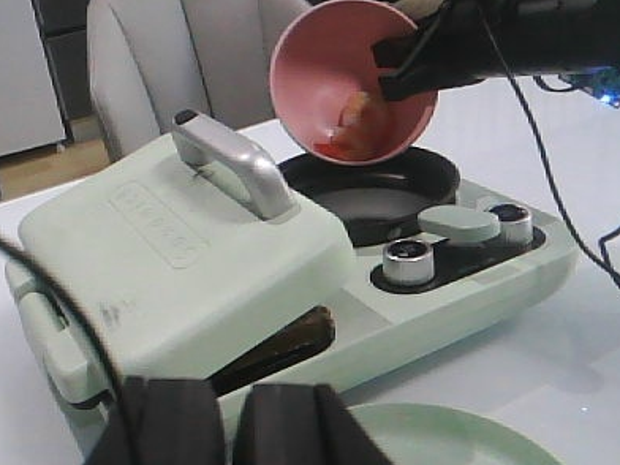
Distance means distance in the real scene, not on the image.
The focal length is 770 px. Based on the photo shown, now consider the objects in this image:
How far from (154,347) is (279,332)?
0.260 feet

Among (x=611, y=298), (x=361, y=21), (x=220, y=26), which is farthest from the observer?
(x=220, y=26)

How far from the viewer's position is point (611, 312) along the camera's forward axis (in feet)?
1.896

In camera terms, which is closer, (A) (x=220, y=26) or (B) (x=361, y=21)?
(B) (x=361, y=21)

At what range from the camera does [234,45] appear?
147.1 cm

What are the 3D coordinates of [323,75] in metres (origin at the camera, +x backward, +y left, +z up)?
(-0.659, -0.011, 0.132)

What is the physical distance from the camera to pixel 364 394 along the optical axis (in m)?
0.512

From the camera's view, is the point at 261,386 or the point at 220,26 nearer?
the point at 261,386

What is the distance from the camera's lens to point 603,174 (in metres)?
0.787

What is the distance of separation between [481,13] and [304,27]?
0.502 ft

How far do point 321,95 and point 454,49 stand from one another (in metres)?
0.134

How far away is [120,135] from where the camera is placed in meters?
1.316

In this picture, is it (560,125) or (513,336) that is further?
(560,125)

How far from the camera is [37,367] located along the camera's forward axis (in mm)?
582

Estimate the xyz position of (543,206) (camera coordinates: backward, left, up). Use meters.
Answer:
(-0.738, -0.212, 0.023)

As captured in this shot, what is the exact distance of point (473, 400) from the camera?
503mm

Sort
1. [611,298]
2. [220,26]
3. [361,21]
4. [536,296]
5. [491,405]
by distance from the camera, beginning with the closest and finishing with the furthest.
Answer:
[491,405], [536,296], [611,298], [361,21], [220,26]

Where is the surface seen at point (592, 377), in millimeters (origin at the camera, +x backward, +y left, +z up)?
(-517, -180, -93)

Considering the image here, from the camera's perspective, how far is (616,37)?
1.572 ft

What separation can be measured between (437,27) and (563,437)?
0.286 metres

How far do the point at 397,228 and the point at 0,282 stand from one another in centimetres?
38.4

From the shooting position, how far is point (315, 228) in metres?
0.451

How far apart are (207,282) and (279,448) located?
34.7cm
